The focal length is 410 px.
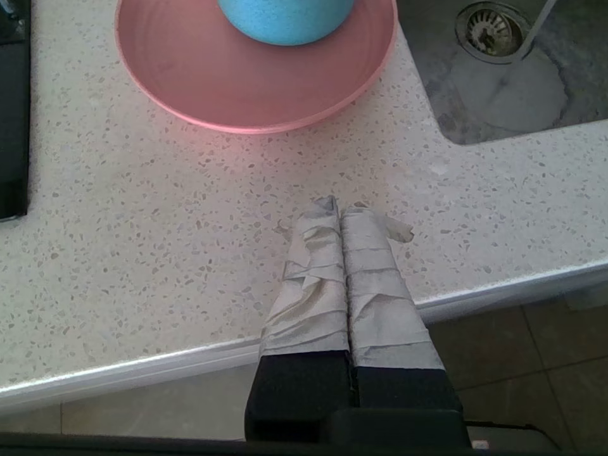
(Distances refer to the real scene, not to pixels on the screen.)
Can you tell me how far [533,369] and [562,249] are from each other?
0.736 meters

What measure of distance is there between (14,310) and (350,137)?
0.790 ft

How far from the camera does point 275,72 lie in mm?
296

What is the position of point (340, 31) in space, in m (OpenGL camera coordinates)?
(0.027, 0.143, -0.301)

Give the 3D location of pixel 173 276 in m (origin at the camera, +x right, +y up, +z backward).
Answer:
(-0.081, -0.030, -0.252)

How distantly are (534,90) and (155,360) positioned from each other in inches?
12.64

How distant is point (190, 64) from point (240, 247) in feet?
0.458

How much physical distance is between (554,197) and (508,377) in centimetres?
71.7

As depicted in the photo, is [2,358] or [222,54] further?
[222,54]

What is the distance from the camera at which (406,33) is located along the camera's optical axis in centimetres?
32.0

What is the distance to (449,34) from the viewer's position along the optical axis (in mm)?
321

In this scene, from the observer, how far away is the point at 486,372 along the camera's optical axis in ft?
2.820

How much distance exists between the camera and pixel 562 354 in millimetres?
878

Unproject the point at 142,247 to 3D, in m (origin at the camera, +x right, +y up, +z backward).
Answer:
(-0.102, -0.013, -0.258)

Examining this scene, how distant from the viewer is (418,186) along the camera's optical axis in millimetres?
275

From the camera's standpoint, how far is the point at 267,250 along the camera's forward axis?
0.259m

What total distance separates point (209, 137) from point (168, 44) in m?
0.078

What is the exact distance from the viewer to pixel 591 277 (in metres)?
0.282

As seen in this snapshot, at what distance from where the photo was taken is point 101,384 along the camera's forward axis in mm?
256
